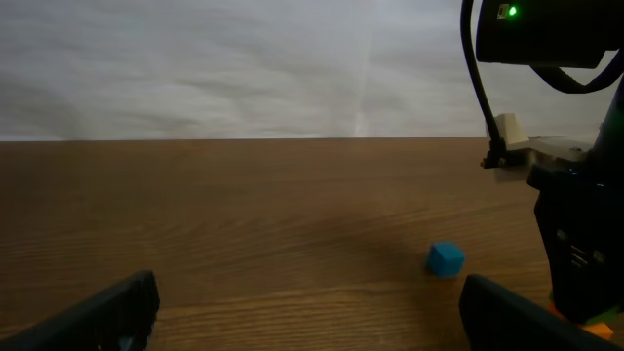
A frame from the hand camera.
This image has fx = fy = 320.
Tell me how far the end effector's fingertips are from the small blue cube @ [445, 261].
A) 56 centimeters B) 29 centimeters
Answer: B
